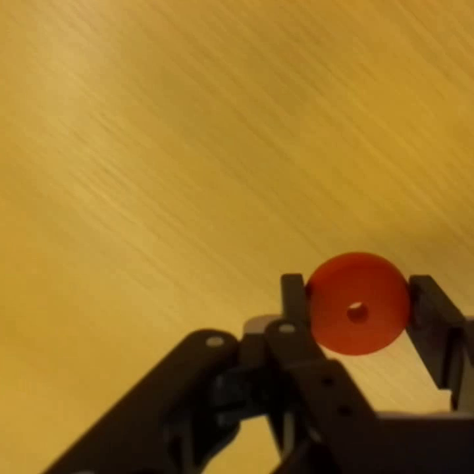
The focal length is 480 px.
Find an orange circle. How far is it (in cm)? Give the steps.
Location: (357, 272)
Edges: (351, 252), (366, 354)
Size in pixels = √((366 - 351)² + (354 - 252)²) = 103 px
Physical size ≈ 3.7 cm
Distance from the camera = focal length × physical size / size in pixels = 480 × 3.7 / 103 = 17.2 cm
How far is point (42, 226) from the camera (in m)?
0.292
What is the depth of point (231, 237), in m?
0.272
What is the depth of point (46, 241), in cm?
29.6
